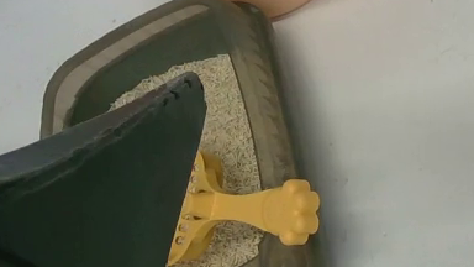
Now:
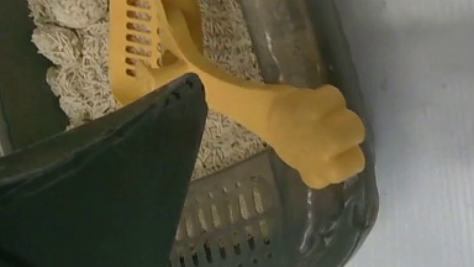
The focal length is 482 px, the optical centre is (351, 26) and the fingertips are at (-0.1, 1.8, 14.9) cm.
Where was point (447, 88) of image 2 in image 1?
[388, 236]
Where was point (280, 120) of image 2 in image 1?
[269, 204]
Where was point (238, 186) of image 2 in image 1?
out of view
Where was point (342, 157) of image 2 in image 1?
[306, 214]
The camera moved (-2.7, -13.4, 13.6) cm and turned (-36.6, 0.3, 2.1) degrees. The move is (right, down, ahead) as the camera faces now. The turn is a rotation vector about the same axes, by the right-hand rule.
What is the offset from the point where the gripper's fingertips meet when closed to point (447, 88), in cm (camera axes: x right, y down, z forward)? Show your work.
Match in image 1: (388, 236)
Lens distortion: small
With the camera's turn undone = (388, 236) rotated by (36.6, -0.3, -2.1) degrees = (385, -87)
Parallax in y = -87 - 88 = -175 px
Pixels from centre = -87 - 26 = -113 px
Depth = (focal length * move down - pixels from centre * move ahead) / parallax = (482 * (-13.4) - (-113) * 13.6) / (-175) = (-6458.8 - (-1536.8)) / (-175) = -4922 / (-175) = 28.1 cm
Right of the camera = (x - centre x) * depth / focal length = (447 - 351) * 28.1 / 482 = 5.6 cm
Down from the camera = (y - centre y) * depth / focal length = (88 - 26) * 28.1 / 482 = 3.6 cm
Offset = (right, down, depth) - fingertips = (5.6, 3.6, 28.1) - (-0.1, 1.8, 14.9) = (5.7, 1.8, 13.2) cm
Between the fingers? no
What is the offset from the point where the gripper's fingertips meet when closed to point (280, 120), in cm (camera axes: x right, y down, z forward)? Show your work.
Match in image 1: (269, 204)
Lens distortion: small
With the camera's turn undone = (269, 204) rotated by (36.6, -0.3, -2.1) degrees = (269, -112)
Parallax in y = -112 - 120 = -232 px
Pixels from centre = -112 - 26 = -138 px
Depth = (focal length * move down - pixels from centre * move ahead) / parallax = (482 * (-13.4) - (-138) * 13.6) / (-232) = (-6458.8 - (-1876.8)) / (-232) = -4582 / (-232) = 19.8 cm
Right of the camera = (x - centre x) * depth / focal length = (280 - 351) * 19.8 / 482 = -2.9 cm
Down from the camera = (y - centre y) * depth / focal length = (120 - 26) * 19.8 / 482 = 3.9 cm
Offset = (right, down, depth) - fingertips = (-2.9, 3.9, 19.8) - (-0.1, 1.8, 14.9) = (-2.8, 2.1, 4.9) cm
Between the fingers? no
